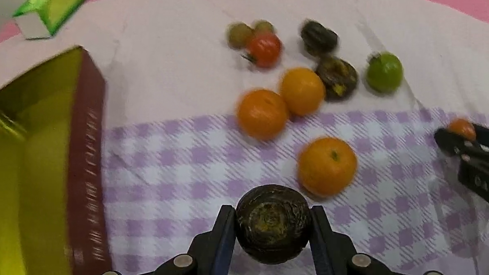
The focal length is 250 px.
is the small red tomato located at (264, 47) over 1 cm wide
yes
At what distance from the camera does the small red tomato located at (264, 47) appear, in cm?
20.3 cm
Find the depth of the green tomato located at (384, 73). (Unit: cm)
20.1 cm
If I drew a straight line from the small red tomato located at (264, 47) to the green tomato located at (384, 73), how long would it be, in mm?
108 mm
